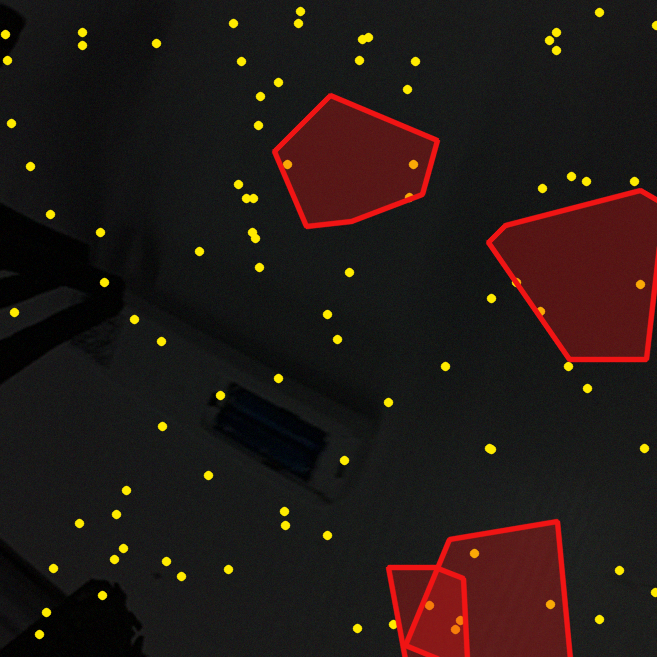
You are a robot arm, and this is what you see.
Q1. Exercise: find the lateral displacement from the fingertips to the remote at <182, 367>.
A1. Approximately 0.089 m left.

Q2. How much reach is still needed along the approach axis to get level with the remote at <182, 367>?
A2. That'd be 0.147 m.

